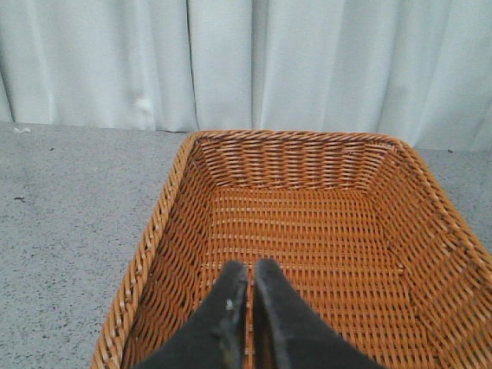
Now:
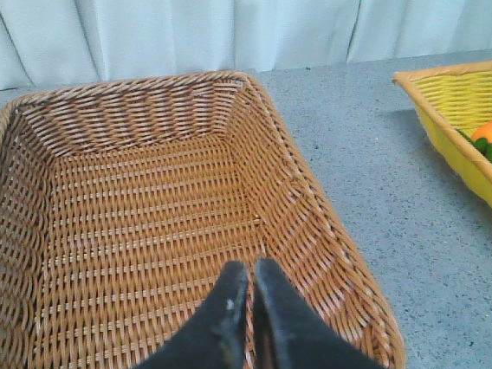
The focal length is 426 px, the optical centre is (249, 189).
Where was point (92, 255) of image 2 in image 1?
hidden
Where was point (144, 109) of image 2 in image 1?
[297, 157]
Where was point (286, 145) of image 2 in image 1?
[441, 201]
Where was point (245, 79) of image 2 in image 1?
[397, 142]
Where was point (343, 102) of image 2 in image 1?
[488, 185]
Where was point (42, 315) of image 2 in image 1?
hidden
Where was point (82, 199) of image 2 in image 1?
[237, 221]
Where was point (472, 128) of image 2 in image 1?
out of view
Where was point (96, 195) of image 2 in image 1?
[249, 220]
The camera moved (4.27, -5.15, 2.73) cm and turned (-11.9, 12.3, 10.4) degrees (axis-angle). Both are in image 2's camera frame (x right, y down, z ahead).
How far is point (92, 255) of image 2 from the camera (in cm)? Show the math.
Same point in image 1: hidden, so can't triangulate
Depth ≈ 32.5 cm
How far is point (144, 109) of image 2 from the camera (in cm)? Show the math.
Same point in image 1: (297, 157)
Lens distortion: small
With the camera's turn undone = (297, 157) rotated by (11.9, -12.3, -10.4) degrees = (190, 65)
Disparity in x = 190 − 144 = 46 px
Pixels from centre = 190 − 249 = -59 px
Depth = (focal length × move right − pixels from centre × move ahead) ÷ disparity = (426 × 4.27 − (-59) × 2.73) ÷ 46 = (1819.02 − (-161.07)) ÷ 46 = 1980.09 ÷ 46 = 43.0 cm
